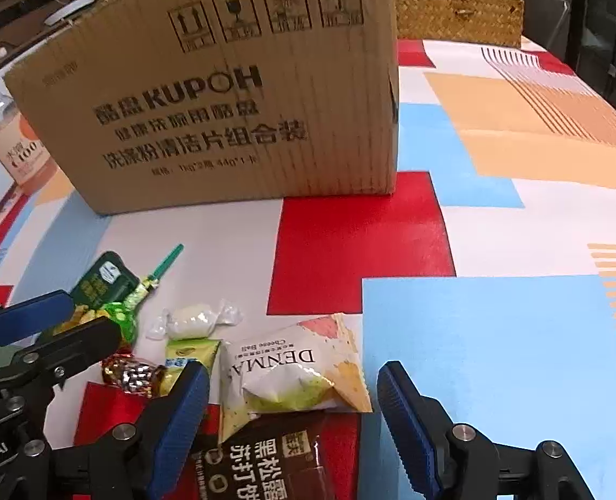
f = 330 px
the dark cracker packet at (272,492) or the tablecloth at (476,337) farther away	tablecloth
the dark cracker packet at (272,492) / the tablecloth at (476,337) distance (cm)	11.1
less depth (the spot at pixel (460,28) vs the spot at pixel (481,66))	spot at pixel (481,66)
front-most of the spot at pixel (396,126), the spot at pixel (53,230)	spot at pixel (396,126)
